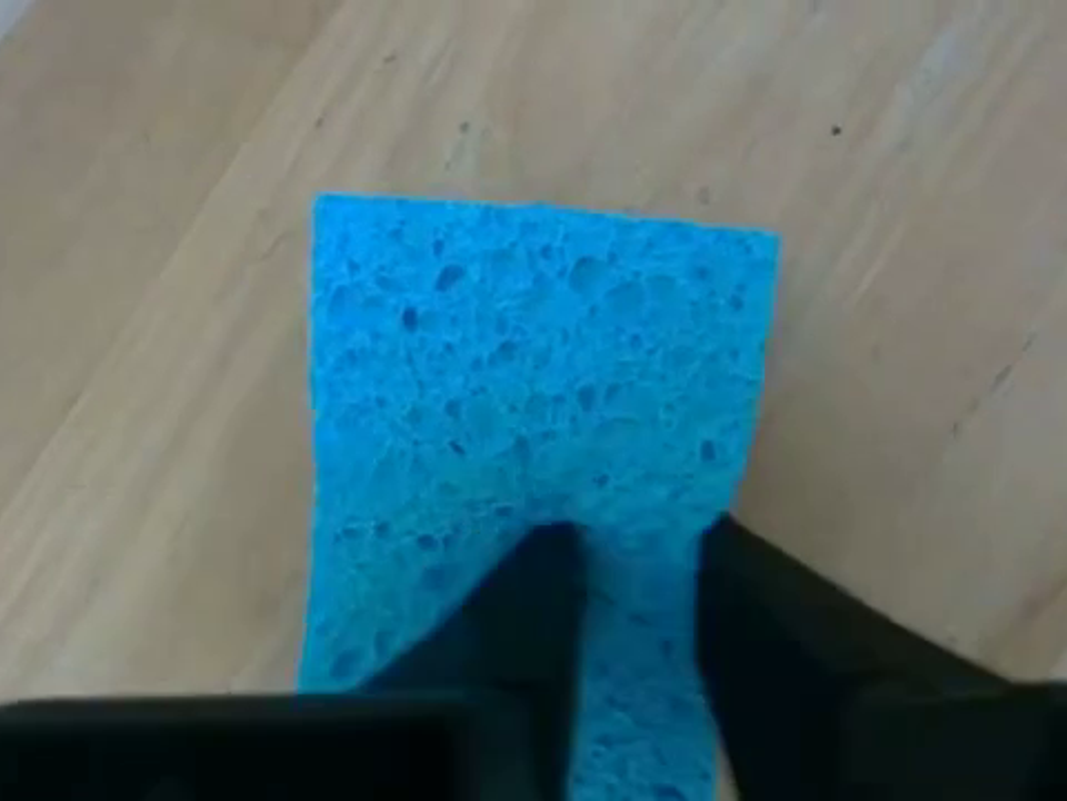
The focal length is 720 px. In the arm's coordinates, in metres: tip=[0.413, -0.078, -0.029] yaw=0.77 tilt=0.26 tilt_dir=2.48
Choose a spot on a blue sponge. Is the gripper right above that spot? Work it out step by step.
Blue sponge: pixel (532, 423)
Spot straight below the gripper: (623, 532)
Gap right in the image ~ -0.013 m
Gap up in the image ~ 0.018 m
Image right, in the arm's axes = (cos(yaw), sin(yaw)) = (cos(0.77), sin(0.77)) = (0.718, 0.696)
Image up, in the arm's axes = (-sin(yaw), cos(yaw)) = (-0.696, 0.718)
Move = gap right * image right + gap up * image up = -0.013 * (0.718, 0.696) + 0.018 * (-0.696, 0.718) = (-0.022, 0.004) m
Target = tip + move = (0.413, -0.078) + (-0.022, 0.004) = (0.391, -0.074) m
Length of the move = sqrt((-0.022)**2 + 0.004**2) = 0.022 m
Lined up (within 0.02 m)? 0.022 >= 0.02, so no
